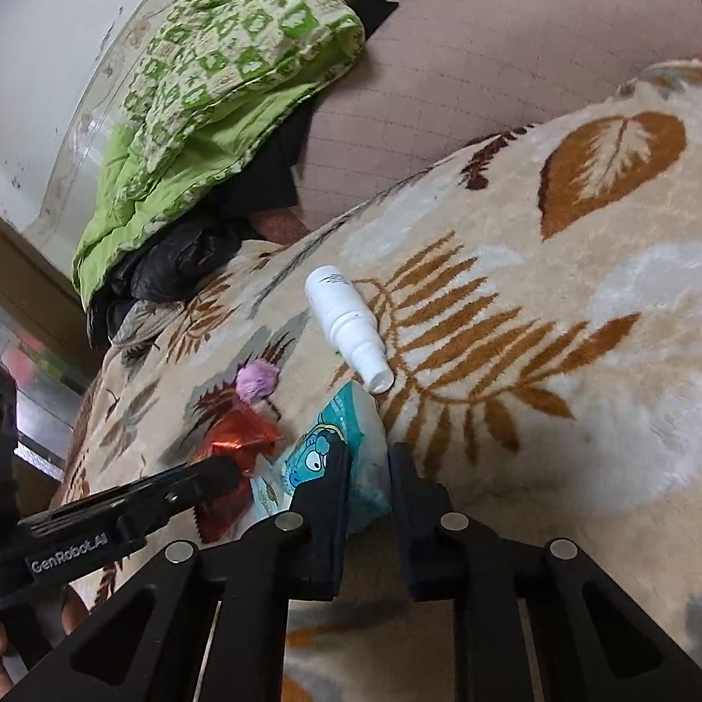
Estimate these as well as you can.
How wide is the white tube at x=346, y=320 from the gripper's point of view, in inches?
~1.1 inches

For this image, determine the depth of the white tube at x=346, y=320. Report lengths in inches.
~7.6 inches

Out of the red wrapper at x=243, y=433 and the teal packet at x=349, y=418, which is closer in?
the teal packet

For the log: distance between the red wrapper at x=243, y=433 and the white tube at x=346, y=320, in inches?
~3.3 inches

